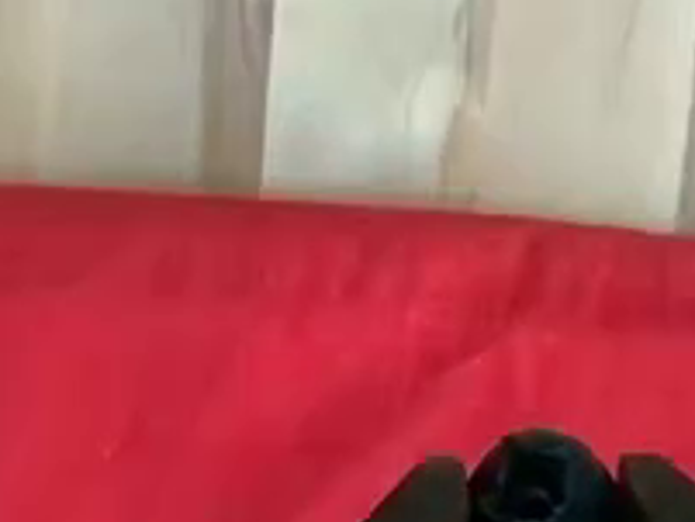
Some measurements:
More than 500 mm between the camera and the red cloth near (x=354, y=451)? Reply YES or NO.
NO.
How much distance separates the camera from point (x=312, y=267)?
219 mm.
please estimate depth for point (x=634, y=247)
225 mm.
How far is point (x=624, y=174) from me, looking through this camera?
233 mm.
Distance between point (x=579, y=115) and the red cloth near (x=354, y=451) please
83 mm.
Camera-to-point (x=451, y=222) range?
223 mm.
